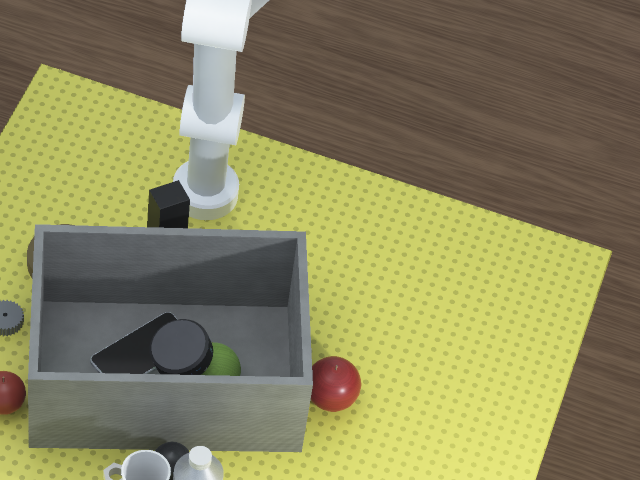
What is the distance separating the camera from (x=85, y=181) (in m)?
3.448

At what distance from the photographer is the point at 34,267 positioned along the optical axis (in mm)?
3131

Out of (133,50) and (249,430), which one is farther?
(133,50)

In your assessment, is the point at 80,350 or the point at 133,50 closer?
the point at 80,350

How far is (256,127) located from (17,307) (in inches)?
58.42

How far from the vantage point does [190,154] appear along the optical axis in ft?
11.027

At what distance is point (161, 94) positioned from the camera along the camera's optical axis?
15.480 ft

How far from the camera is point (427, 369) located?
3.298 meters

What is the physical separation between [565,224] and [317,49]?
66.6cm

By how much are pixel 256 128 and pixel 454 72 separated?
1.507 feet

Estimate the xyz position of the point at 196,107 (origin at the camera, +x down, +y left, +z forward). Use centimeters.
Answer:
(-18.9, 17.6, 325.0)

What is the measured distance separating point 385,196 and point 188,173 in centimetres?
31.1

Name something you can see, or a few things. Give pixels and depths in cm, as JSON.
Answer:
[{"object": "can", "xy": [181, 348], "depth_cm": 315.0}]

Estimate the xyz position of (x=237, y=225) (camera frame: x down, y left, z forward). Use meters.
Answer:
(-0.022, 0.124, 3.424)

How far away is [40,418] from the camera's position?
309.6cm

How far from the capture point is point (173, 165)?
137.13 inches

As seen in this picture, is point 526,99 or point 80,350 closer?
point 80,350

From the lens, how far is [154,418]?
3.107 m
